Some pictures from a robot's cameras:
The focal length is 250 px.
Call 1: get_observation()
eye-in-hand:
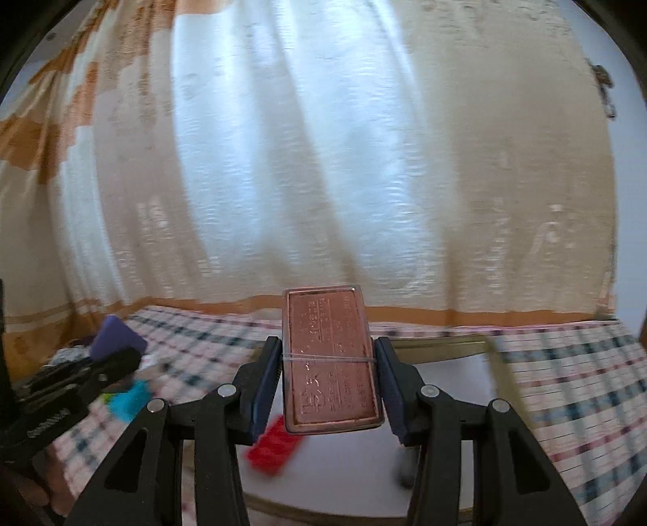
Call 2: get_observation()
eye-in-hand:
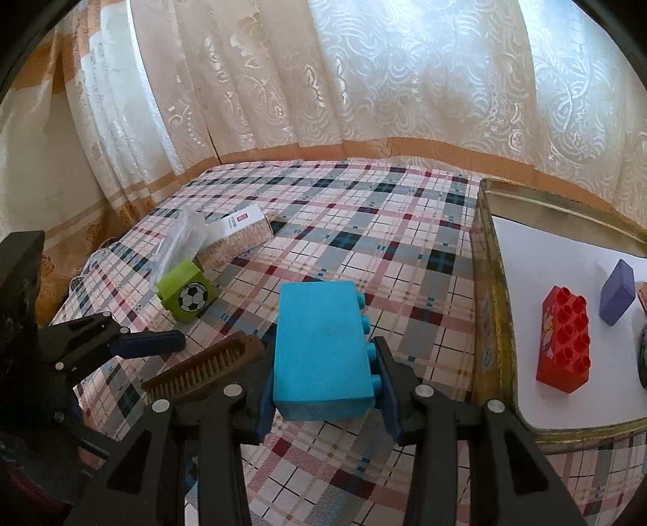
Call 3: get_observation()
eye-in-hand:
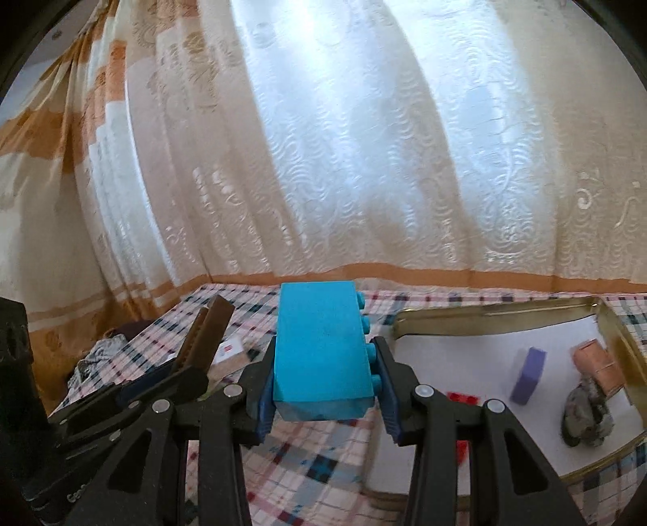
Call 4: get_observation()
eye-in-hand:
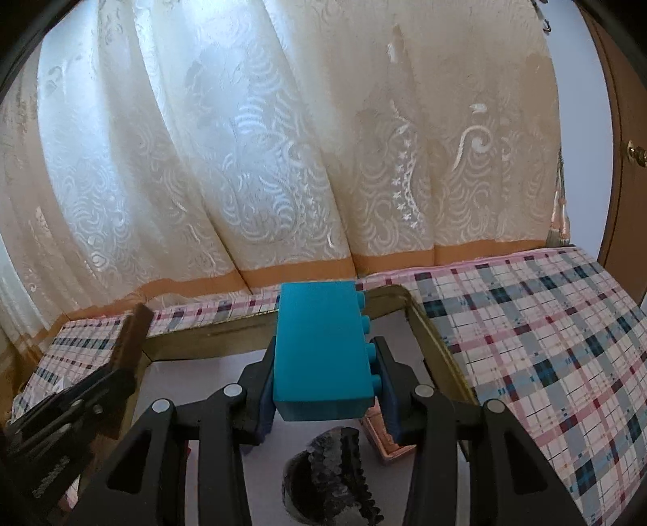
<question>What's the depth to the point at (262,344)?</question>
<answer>roughly 8.9 inches</answer>
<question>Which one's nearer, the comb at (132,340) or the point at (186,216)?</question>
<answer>the comb at (132,340)</answer>
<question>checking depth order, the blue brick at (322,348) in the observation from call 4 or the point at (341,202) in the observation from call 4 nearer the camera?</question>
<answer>the blue brick at (322,348) in the observation from call 4</answer>
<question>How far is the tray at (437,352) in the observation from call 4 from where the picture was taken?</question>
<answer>roughly 6.1 inches</answer>
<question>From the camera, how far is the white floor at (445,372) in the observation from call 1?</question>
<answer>roughly 10.0 inches</answer>
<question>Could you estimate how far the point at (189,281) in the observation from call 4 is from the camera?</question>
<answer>roughly 12.7 inches</answer>
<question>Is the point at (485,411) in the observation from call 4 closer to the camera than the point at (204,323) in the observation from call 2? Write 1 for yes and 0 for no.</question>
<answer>1</answer>
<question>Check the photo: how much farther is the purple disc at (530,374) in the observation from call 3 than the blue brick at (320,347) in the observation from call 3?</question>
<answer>roughly 1.8 inches</answer>
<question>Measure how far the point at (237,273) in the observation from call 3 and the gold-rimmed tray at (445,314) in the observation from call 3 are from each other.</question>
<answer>roughly 18.3 inches</answer>
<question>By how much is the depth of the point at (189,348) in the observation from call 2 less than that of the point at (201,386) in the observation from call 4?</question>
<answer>1.4 inches</answer>
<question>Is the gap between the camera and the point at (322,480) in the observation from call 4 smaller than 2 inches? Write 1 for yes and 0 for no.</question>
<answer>0</answer>
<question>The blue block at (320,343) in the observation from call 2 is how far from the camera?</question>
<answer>roughly 4.0 inches</answer>
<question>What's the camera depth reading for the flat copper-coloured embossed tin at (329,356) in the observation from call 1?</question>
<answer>roughly 4.3 inches</answer>
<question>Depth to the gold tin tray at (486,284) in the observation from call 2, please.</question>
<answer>roughly 4.9 inches</answer>
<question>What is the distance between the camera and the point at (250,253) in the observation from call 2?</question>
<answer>roughly 9.1 inches</answer>
